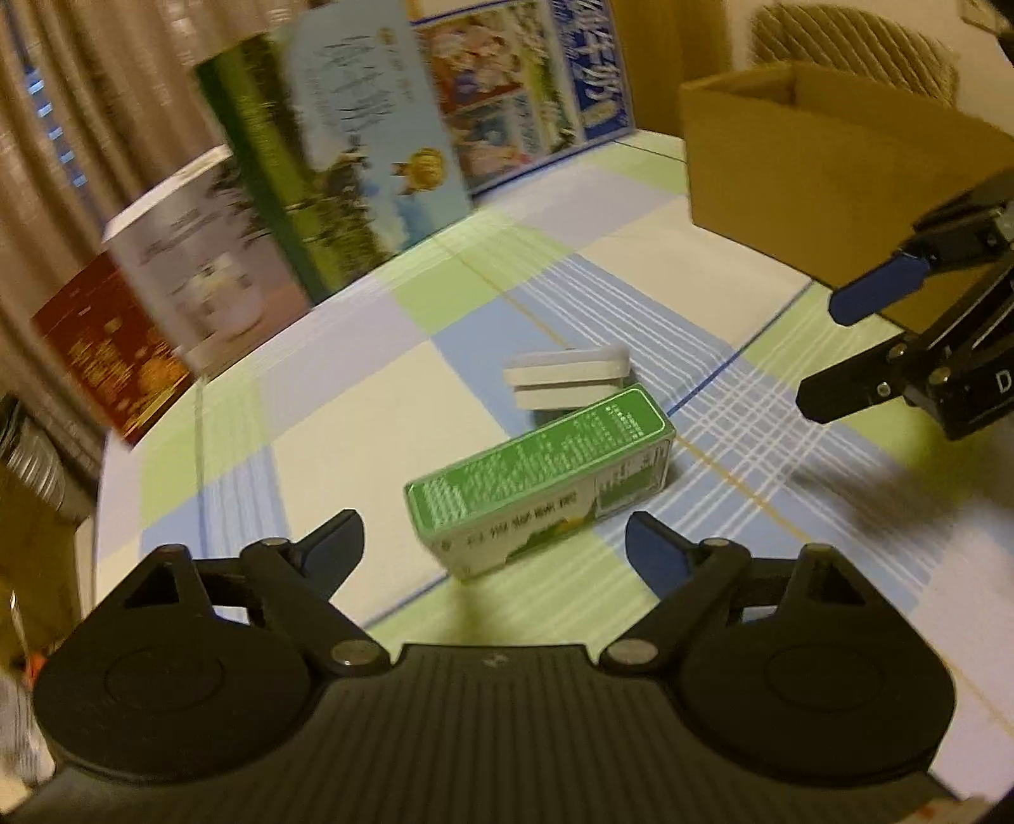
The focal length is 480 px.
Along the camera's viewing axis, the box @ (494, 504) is 0.183m out.
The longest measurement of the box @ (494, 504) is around 0.111m.
